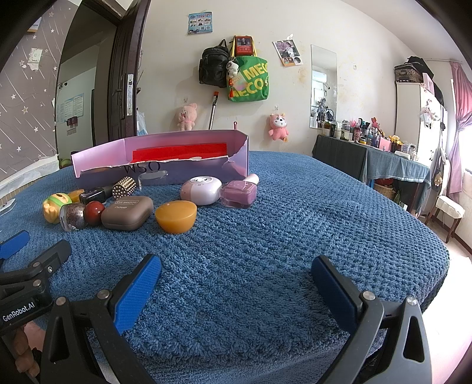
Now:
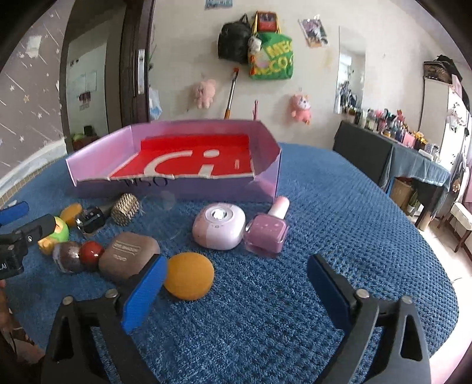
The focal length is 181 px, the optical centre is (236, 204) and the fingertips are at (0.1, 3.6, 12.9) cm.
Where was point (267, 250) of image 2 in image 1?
[240, 204]
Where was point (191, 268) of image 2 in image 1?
[178, 206]
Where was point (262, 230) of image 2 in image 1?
[235, 187]
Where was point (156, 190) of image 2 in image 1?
[151, 174]
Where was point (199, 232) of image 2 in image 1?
[185, 190]
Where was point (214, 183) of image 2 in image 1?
[197, 165]
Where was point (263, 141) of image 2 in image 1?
[238, 142]
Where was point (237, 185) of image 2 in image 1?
[215, 167]
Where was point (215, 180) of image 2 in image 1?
[198, 161]
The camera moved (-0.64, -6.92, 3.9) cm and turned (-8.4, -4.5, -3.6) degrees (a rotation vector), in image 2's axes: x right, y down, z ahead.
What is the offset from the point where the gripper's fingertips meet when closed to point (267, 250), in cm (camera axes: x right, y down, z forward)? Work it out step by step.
Same point in image 1: (240, 204)
Lens distortion: small
Corrected for the turn = (240, 204) rotated by (8.4, 4.5, 3.6) degrees = (255, 178)
Parallax in y = 178 - 250 = -72 px
Pixels from centre = 178 - 204 = -26 px
Depth = (focal length · move down - pixels from centre · move ahead) / parallax = (181 · (-6.92) - (-26) · 3.9) / (-72) = (-1252.52 - (-101.4)) / (-72) = -1151.12 / (-72) = 16.0 cm
Right of the camera = (x - centre x) · depth / focal length = (267 - 236) · 16.0 / 181 = 2.7 cm
Down from the camera = (y - centre y) · depth / focal length = (250 - 204) · 16.0 / 181 = 4.1 cm
From the fingertips = (right, down, depth) - fingertips = (2.7, 4.1, 16.0) - (0.1, 3.6, 12.9) = (2.6, 0.5, 3.1) cm
Between the fingers? no
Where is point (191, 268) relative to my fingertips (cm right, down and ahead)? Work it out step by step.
Same point in image 1: (178, 206)
Lens distortion: small
Corrected for the turn = (178, 206) rotated by (8.4, 4.5, 3.6) degrees = (194, 176)
Parallax in y = 176 - 268 = -92 px
Pixels from centre = 176 - 204 = -28 px
Depth = (focal length · move down - pixels from centre · move ahead) / parallax = (181 · (-6.92) - (-28) · 3.9) / (-92) = (-1252.52 - (-109.2)) / (-92) = -1143.32 / (-92) = 12.4 cm
Right of the camera ≈ -3.3 cm
Down from the camera ≈ 4.6 cm
From the fingertips = (right, down, depth) - fingertips = (-3.3, 4.6, 12.4) - (0.1, 3.6, 12.9) = (-3.4, 1.0, -0.5) cm
Between the fingers? maybe
